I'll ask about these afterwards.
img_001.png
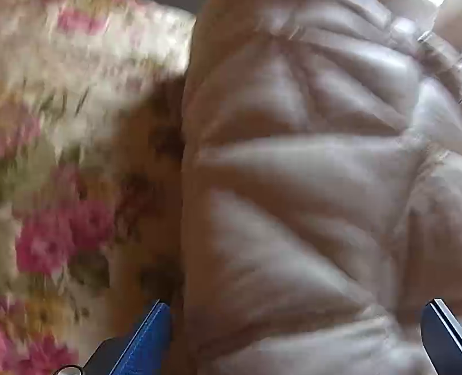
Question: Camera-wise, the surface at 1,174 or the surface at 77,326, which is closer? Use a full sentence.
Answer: Depth-wise, of the surface at 1,174 and the surface at 77,326, the nearer is the surface at 77,326.

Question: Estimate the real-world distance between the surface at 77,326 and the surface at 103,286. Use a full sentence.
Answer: Between the surface at 77,326 and the surface at 103,286, the distance is 1.0 in.

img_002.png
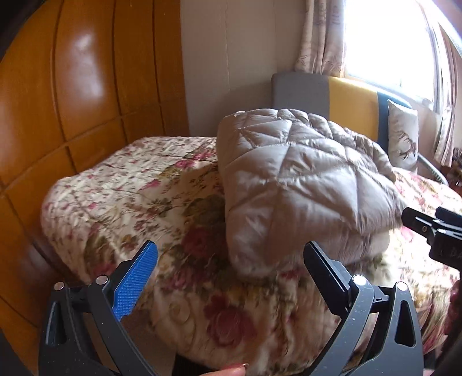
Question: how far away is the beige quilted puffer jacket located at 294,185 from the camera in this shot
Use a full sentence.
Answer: The depth of the beige quilted puffer jacket located at 294,185 is 6.8 in.

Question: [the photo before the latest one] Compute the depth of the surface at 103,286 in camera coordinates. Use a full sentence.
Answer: The depth of the surface at 103,286 is 6.7 in.

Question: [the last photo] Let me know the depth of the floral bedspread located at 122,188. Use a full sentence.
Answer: The distance between the camera and the floral bedspread located at 122,188 comes out to 14.9 in.

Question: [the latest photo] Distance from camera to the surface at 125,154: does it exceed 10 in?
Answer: yes

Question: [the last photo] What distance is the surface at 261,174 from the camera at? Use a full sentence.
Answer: Looking through the camera, the surface at 261,174 is about 7.9 in away.

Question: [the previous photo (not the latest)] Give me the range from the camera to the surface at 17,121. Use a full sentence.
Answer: The depth of the surface at 17,121 is 8.1 in.

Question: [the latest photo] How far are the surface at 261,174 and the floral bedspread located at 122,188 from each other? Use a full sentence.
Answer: Between the surface at 261,174 and the floral bedspread located at 122,188, the distance is 13.8 in.

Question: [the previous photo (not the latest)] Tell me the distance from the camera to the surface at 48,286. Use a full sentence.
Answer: The distance from the camera to the surface at 48,286 is 6.2 in.

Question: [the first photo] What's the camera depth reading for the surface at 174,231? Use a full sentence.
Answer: From the lens, the surface at 174,231 is about 8.2 in away.

